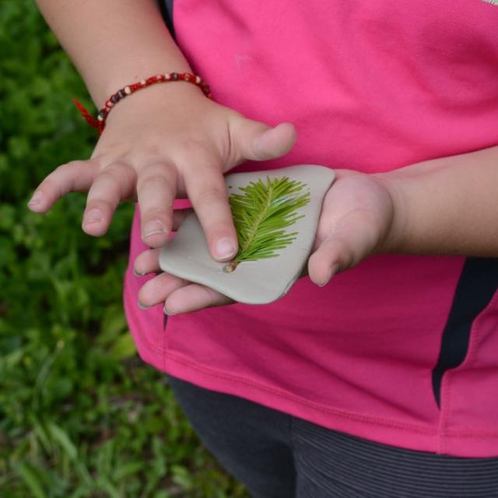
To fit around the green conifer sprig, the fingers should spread 36 millimeters.
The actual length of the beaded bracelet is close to 63 millimeters.
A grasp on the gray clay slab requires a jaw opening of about 79 millimeters.
